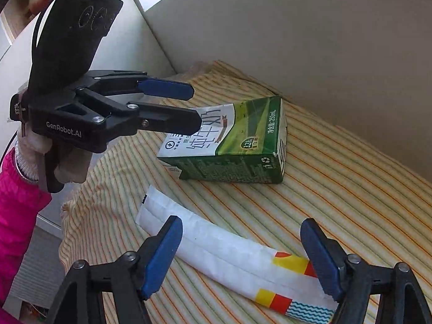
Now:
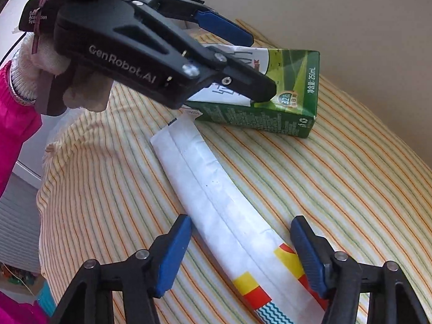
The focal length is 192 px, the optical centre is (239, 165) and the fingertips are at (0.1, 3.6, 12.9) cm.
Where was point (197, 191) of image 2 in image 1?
[185, 242]
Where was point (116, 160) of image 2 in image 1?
[120, 222]
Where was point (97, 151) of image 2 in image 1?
[105, 212]
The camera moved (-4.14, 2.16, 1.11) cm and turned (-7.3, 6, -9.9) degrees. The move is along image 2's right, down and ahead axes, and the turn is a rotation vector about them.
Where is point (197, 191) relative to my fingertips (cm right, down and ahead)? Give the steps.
In image 1: (185, 242)
Lens distortion: too large to triangulate
Depth by eye ≈ 13.0 cm
Right of the camera = (x - centre x) · depth / focal length = (197 - 239) · 13.0 / 192 = -2.8 cm
Down from the camera = (y - centre y) · depth / focal length = (191 - 165) · 13.0 / 192 = 1.8 cm
Offset = (right, down, depth) - fingertips = (-2.8, 1.8, 13.0) - (0.1, 3.6, 12.9) = (-2.9, -1.8, 0.1) cm
If I closed now, would that point be between the fingertips? maybe
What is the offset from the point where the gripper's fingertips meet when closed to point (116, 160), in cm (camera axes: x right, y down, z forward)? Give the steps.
In image 1: (120, 222)
Lens distortion: too large to triangulate
Depth by eye ≈ 16.5 cm
Right of the camera ≈ -12.4 cm
Down from the camera ≈ -0.5 cm
Offset = (right, down, depth) - fingertips = (-12.4, -0.5, 16.5) - (0.1, 3.6, 12.9) = (-12.5, -4.1, 3.6) cm
If I closed now, would that point be between the fingertips? no
